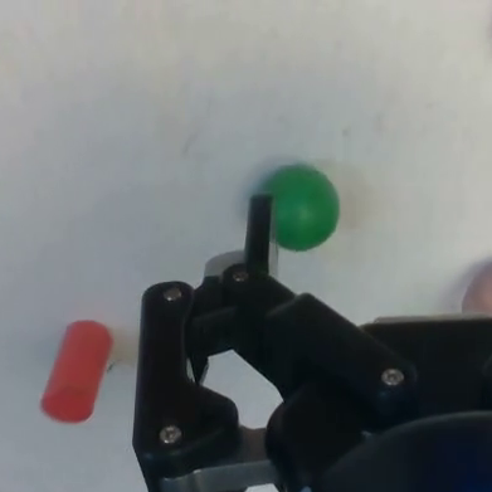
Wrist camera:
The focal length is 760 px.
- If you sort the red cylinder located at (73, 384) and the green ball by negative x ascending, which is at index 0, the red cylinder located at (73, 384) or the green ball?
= the green ball
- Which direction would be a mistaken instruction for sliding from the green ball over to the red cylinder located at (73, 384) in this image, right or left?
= right
